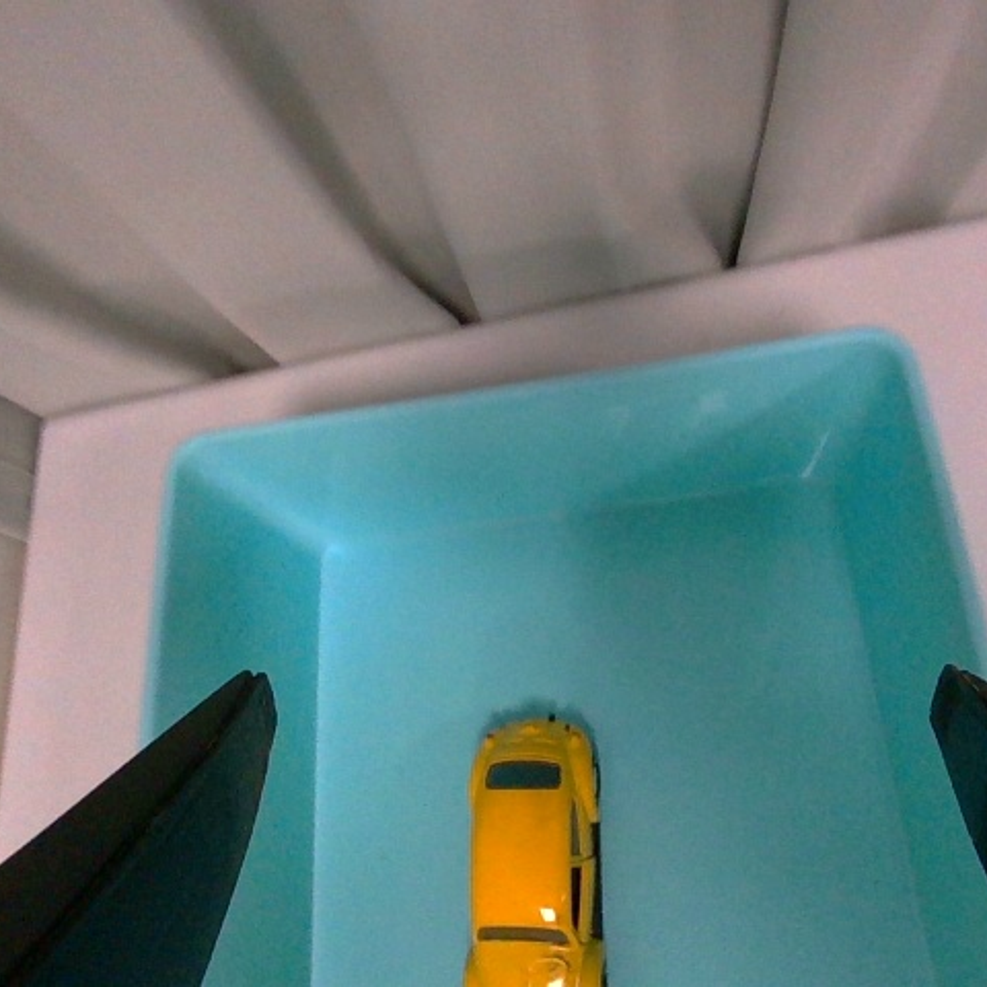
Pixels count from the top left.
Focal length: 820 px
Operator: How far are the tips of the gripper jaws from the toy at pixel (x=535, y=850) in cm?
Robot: 19.5 cm in a straight line.
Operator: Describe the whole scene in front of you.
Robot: A yellow toy car sits inside a turquoise plastic bin on a pale surface. Behind the bin hangs a greyish-white, folded material that looks like a curtain. My two dark gripper fingers show at the left and right edges of the view.
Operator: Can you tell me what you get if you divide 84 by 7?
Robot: It's 12
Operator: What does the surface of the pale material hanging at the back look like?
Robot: Plain with long vertical folds
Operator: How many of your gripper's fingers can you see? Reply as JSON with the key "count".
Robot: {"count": 2}
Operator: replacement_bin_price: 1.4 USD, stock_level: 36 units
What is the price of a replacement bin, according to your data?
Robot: A replacement bin costs 1.4 USD.
